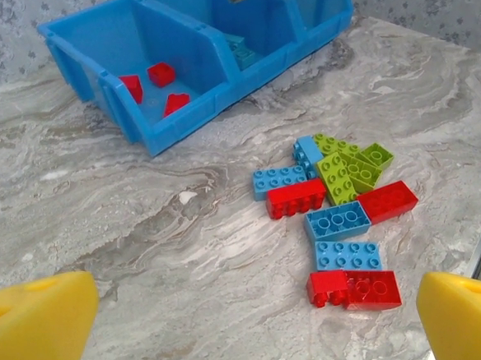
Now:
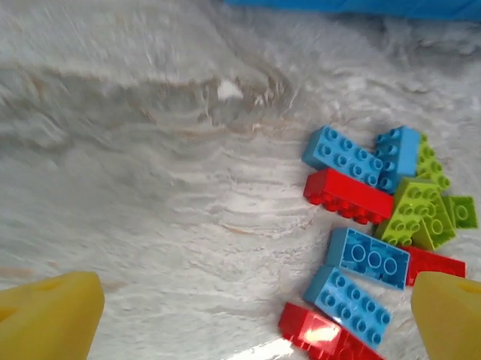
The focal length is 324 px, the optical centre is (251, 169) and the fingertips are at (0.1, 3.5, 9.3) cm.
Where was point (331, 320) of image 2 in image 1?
[336, 272]
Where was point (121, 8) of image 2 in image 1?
[101, 199]
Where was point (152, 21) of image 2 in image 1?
[122, 193]
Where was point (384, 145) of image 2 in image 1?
[297, 157]
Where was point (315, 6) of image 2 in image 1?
[201, 121]
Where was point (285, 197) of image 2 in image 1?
[260, 227]
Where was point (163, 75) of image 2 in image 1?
[145, 215]
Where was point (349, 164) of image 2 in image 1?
[281, 181]
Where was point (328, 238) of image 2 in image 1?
[305, 231]
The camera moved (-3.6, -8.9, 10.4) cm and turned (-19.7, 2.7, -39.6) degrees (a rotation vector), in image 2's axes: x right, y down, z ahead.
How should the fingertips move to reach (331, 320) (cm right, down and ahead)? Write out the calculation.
In image 1: (336, 272)
Lens distortion: small
With the camera's turn undone = (336, 272) rotated by (19.7, -2.7, 39.6) degrees = (273, 188)
Disparity in y = 188 - 320 = -132 px
Pixels from centre = 188 - 169 = 19 px
Depth = (focal length * move down - pixels from centre * move ahead) / disparity = (324 * (-8.9) - 19 * 10.4) / (-132) = (-2883.6 - 197.6) / (-132) = -3081.2 / (-132) = 23.3 cm
Right of the camera = (x - centre x) * depth / focal length = (331 - 251) * 23.3 / 324 = 5.8 cm
Down from the camera = (y - centre y) * depth / focal length = (320 - 169) * 23.3 / 324 = 10.9 cm
From the fingertips = (right, down, depth) - fingertips = (5.8, 10.9, 23.3) - (0.1, 3.5, 9.3) = (5.7, 7.4, 14.0) cm
Would the fingertips close on that exact spot? no
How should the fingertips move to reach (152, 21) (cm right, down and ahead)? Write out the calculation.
In image 1: (122, 193)
Lens distortion: small
With the camera's turn undone = (122, 193) rotated by (19.7, -2.7, 39.6) degrees = (149, -17)
Disparity in y = -17 - 21 = -38 px
Pixels from centre = -17 - 169 = -186 px
Depth = (focal length * move down - pixels from centre * move ahead) / disparity = (324 * (-8.9) - (-186) * 10.4) / (-38) = (-2883.6 - (-1934.4)) / (-38) = -949.2 / (-38) = 25.0 cm
Right of the camera = (x - centre x) * depth / focal length = (152 - 251) * 25.0 / 324 = -7.6 cm
Down from the camera = (y - centre y) * depth / focal length = (21 - 169) * 25.0 / 324 = -11.4 cm
From the fingertips = (right, down, depth) - fingertips = (-7.6, -11.4, 25.0) - (0.1, 3.5, 9.3) = (-7.7, -14.9, 15.7) cm
Would the fingertips close on that exact spot? no
